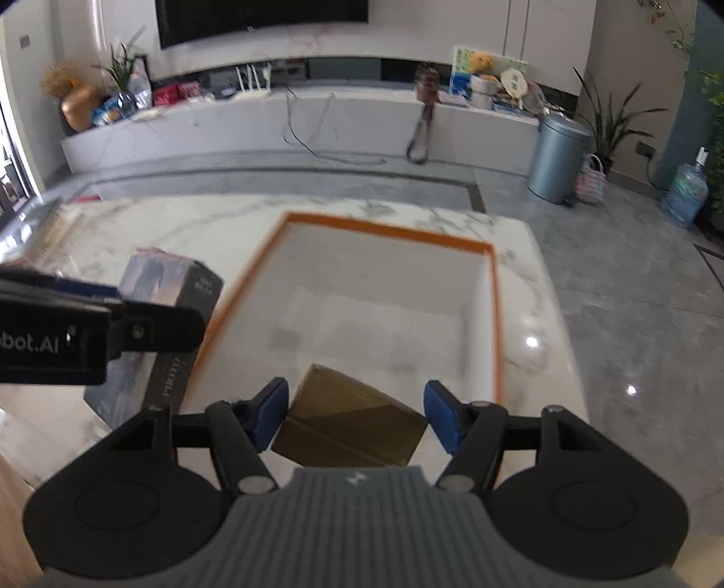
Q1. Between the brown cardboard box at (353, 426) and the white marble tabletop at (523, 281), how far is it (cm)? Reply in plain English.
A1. approx 39.9 cm

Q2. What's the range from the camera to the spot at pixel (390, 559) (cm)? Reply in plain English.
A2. I'd estimate 4.0 cm.

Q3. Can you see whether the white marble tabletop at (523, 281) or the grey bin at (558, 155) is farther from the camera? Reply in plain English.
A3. My answer is the grey bin.

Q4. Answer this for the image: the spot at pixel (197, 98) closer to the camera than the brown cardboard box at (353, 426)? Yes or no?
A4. No.

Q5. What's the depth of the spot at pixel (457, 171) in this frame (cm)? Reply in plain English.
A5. It's 154.0 cm away.

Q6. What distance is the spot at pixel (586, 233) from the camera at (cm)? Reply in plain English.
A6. It's about 125.1 cm away.

